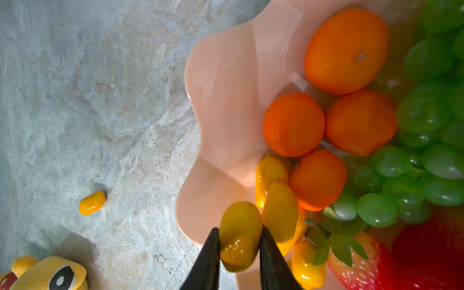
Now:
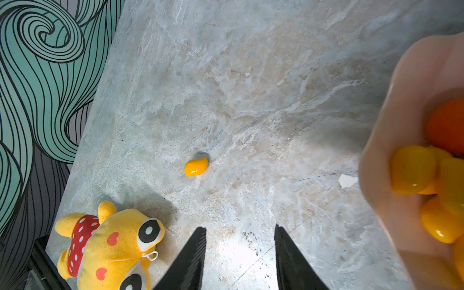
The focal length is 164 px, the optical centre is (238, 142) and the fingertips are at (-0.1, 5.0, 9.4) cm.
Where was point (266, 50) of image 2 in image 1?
[122, 51]
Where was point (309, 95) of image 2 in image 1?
[175, 102]
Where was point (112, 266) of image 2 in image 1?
out of view
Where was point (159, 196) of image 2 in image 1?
[77, 234]
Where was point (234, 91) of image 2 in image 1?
[106, 108]
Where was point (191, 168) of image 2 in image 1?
[84, 207]
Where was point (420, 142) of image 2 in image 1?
[265, 147]
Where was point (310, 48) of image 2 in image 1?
[164, 41]
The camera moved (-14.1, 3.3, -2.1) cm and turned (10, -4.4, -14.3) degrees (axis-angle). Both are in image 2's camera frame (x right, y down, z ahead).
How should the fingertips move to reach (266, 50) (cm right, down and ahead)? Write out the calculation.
Same point in image 1: (122, 51)
Lens distortion: small
Corrected for the turn = (122, 51) rotated by (-10, 4.4, 14.3) degrees = (168, 68)
Disparity in x = 168 − 266 = -98 px
Pixels from centre = 168 − 238 = -70 px
Depth = (focal length × move right − pixels from centre × move ahead) / disparity = (164 × (-14.1) − (-70) × (-2.1)) / (-98) = (-2312.4 − 147) / (-98) = -2459.4 / (-98) = 25.1 cm
Right of the camera ≈ 4.3 cm
Down from the camera ≈ -13.4 cm
From the fingertips = (right, down, depth) − fingertips = (4.3, -13.4, 25.1) − (-0.1, 5.0, 9.4) = (4.4, -18.4, 15.7) cm
Between the fingers? no
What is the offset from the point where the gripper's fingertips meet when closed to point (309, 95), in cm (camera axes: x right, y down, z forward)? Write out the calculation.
Same point in image 1: (175, 102)
Lens distortion: small
Corrected for the turn = (175, 102) rotated by (-10, 4.4, 14.3) degrees = (198, 120)
Disparity in x = 198 − 309 = -111 px
Pixels from centre = 198 − 238 = -40 px
Depth = (focal length × move right − pixels from centre × move ahead) / disparity = (164 × (-14.1) − (-40) × (-2.1)) / (-111) = (-2312.4 − 84) / (-111) = -2396.4 / (-111) = 21.6 cm
Right of the camera ≈ 9.3 cm
Down from the camera ≈ -5.8 cm
From the fingertips = (right, down, depth) − fingertips = (9.3, -5.8, 21.6) − (-0.1, 5.0, 9.4) = (9.4, -10.8, 12.2) cm
Between the fingers? no
